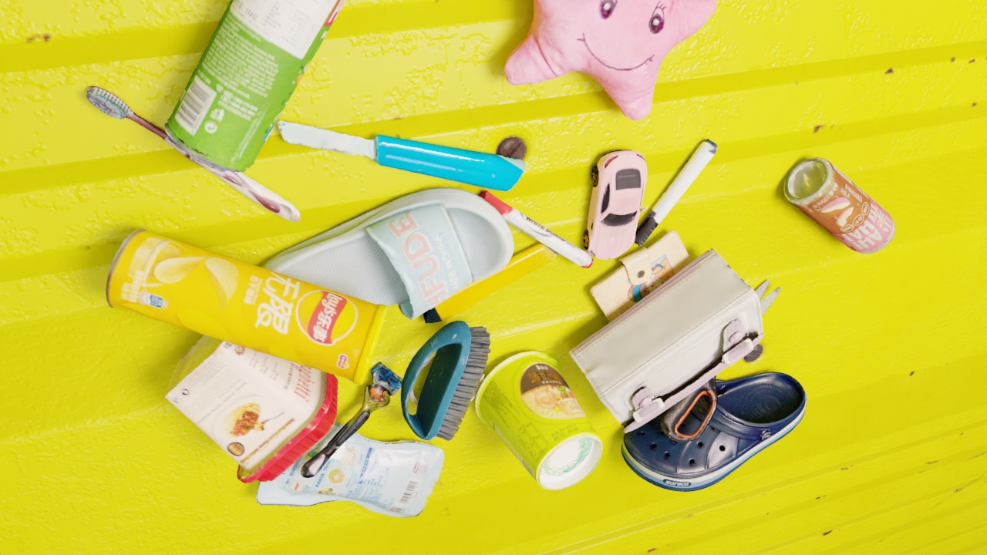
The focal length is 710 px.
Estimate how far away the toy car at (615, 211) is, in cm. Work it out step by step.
Edges: (622, 150), (608, 259)
Actual span parallel to the image plane ≈ 11.2 cm
Span in pixels = √((622 − 608)² + (259 − 150)²) = 110 px
Depth = focal length × actual span / span in pixels = 710 × 11.2 / 110 = 72.3 cm
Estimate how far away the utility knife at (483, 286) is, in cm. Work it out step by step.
Edges: (425, 319), (549, 248)
Actual span parallel to the image plane ≈ 14.7 cm
Span in pixels = √((549 − 425)² + (319 − 248)²) = 143 px
Depth = focal length × actual span / span in pixels = 710 × 14.7 / 143 = 73.0 cm
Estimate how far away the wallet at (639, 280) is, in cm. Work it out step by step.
Edges: (596, 304), (681, 242)
Actual span parallel to the image plane ≈ 11.7 cm
Span in pixels = √((681 − 596)² + (304 − 242)²) = 105 px
Depth = focal length × actual span / span in pixels = 710 × 11.7 / 105 = 79.1 cm
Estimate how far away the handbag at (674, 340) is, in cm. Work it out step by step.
Edges: (603, 404), (769, 282)
Actual span parallel to the image plane ≈ 23.2 cm
Span in pixels = √((769 − 603)² + (404 − 282)²) = 206 px
Depth = focal length × actual span / span in pixels = 710 × 23.2 / 206 = 80.0 cm
